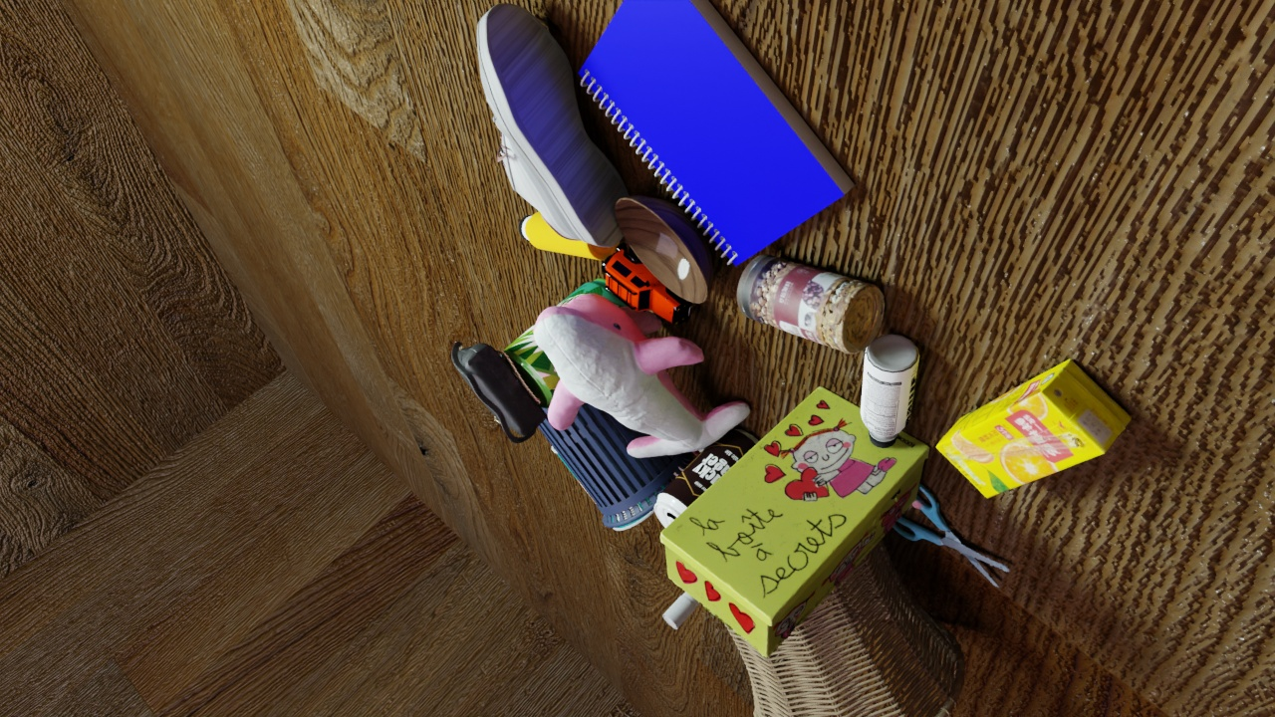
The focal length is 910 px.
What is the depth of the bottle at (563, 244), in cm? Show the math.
Edge pixels: (521, 222), (604, 260)
Real size ≈ 9.8 cm
Apparent size = sqrt((604 - 521)^2 + (260 - 222)^2) = 91 px
Distance from the camera = focal length * real size / apparent size = 910 * 9.8 / 91 = 98.0 cm
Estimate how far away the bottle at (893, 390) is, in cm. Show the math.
Edge pixels: (893, 334), (884, 447)
Real size ≈ 9.2 cm
Apparent size = sqrt((893 - 884)^2 + (447 - 334)^2) = 113 px
Distance from the camera = focal length * real size / apparent size = 910 * 9.2 / 113 = 74.1 cm
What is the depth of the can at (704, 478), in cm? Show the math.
Edge pixels: (655, 516), (746, 431)
Real size ≈ 13.7 cm
Apparent size = sqrt((746 - 655)^2 + (516 - 431)^2) = 125 px
Distance from the camera = focal length * real size / apparent size = 910 * 13.7 / 125 = 99.7 cm
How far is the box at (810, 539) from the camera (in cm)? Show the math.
Edge pixels: (909, 435), (725, 624)
Real size ≈ 22.7 cm
Apparent size = sqrt((909 - 725)^2 + (624 - 435)^2) = 264 px
Distance from the camera = focal length * real size / apparent size = 910 * 22.7 / 264 = 78.2 cm
